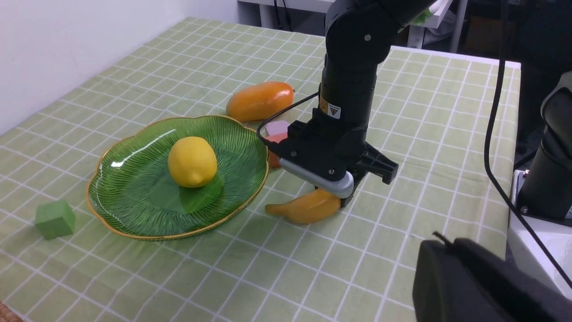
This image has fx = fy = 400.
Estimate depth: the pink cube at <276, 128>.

roughly 25.2 in

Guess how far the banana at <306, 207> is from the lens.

roughly 19.6 in

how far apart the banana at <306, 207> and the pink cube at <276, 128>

roughly 7.3 in

